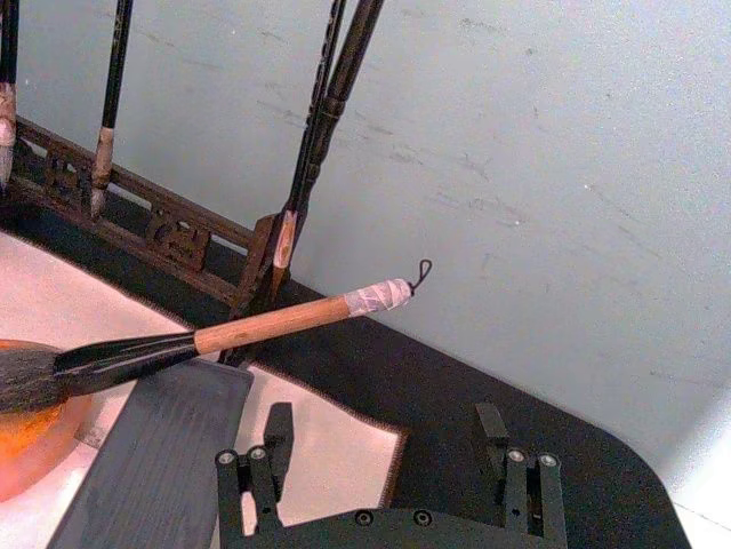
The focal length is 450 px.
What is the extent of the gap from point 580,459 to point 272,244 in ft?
1.062

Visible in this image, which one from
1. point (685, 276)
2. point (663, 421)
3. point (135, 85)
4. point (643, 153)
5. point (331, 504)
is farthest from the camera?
point (135, 85)

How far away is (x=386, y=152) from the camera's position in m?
0.423

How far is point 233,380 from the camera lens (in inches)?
10.19

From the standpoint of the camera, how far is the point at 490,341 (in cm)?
46.1

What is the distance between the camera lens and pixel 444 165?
0.413 metres

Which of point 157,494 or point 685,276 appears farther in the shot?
point 685,276

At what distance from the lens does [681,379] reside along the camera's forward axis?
42.1 centimetres

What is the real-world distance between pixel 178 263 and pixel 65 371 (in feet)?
0.380

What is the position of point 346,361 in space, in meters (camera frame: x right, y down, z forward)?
(-0.014, 0.077, 0.397)

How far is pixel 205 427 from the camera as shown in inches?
9.11

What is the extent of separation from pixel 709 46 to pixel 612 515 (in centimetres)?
36.2

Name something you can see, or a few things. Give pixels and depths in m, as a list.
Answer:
- brush (263, 325): 0.235 m
- inkstone (160, 458): 0.209 m

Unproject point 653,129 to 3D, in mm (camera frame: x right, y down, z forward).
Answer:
(233, -116, 357)

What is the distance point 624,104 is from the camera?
357mm

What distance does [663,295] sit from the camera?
39.9 cm

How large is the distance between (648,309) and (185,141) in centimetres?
48.7

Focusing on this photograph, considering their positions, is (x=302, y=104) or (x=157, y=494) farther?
(x=302, y=104)
